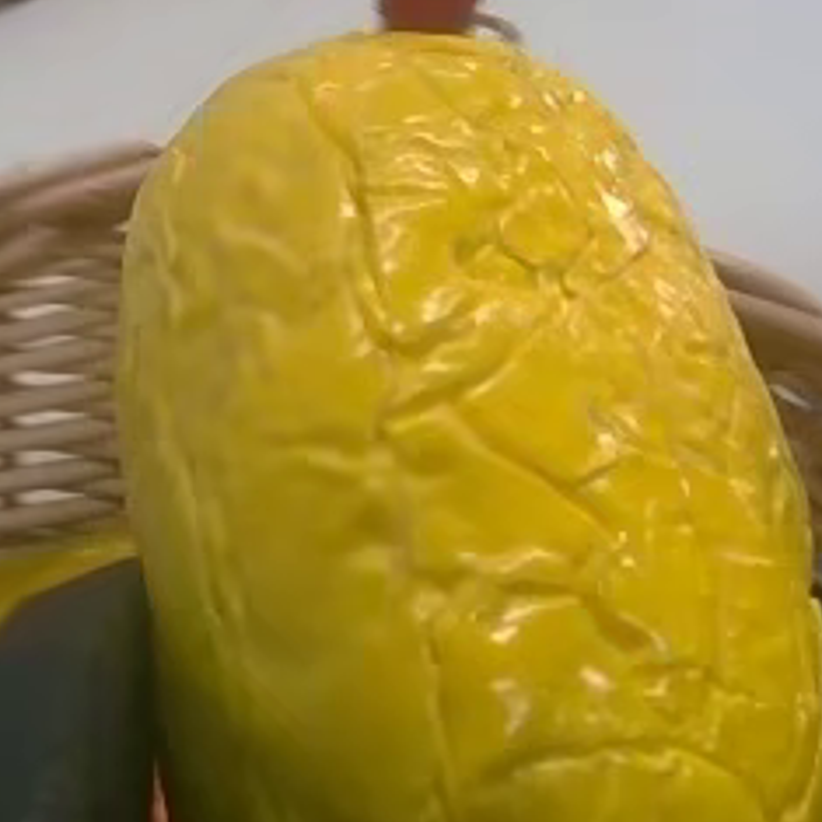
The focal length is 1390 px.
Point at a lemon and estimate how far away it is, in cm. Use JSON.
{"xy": [505, 774], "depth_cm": 7.1}
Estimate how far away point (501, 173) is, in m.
0.091
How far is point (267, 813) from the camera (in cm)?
7.8
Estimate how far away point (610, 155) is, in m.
0.099
